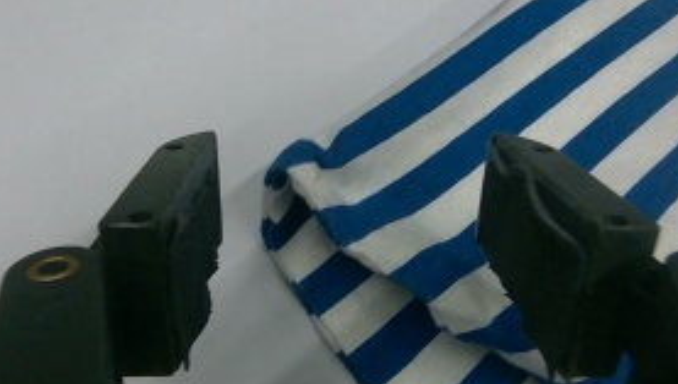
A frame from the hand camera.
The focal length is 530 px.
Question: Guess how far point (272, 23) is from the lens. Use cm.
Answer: 15.7 cm

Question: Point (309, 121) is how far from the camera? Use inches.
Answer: 5.6 in

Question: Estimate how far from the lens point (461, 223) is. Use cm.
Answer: 13.2 cm

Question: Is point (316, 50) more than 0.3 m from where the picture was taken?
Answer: No

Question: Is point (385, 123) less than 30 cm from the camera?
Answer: Yes

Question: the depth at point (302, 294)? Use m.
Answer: 0.119 m

